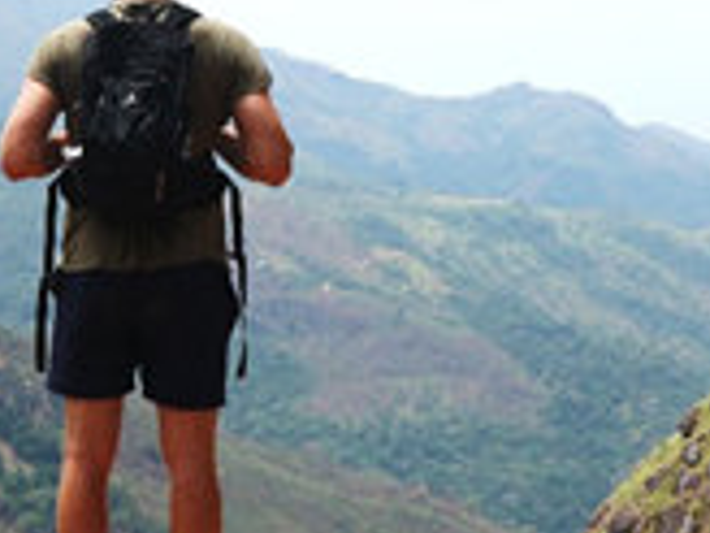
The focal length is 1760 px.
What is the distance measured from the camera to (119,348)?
20.4 ft

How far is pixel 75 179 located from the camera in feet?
20.0

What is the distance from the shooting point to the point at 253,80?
636cm

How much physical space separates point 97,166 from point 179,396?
0.86 metres

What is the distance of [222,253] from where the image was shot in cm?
626

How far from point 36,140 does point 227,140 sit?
2.24 ft

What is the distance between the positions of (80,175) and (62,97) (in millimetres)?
371

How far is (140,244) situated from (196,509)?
39.6 inches

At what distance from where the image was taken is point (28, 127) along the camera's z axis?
616cm

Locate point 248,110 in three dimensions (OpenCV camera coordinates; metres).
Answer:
(-0.38, -0.55, 6.23)

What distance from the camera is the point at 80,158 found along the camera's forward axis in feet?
19.9

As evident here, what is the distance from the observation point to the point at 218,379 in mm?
6197

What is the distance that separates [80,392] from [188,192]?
812mm

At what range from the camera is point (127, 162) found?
236 inches

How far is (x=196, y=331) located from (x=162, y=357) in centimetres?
15

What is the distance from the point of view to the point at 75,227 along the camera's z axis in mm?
6256

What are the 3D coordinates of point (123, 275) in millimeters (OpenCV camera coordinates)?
(-824, 31, 6164)

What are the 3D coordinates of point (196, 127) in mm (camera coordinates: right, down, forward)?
(-567, -489, 6205)
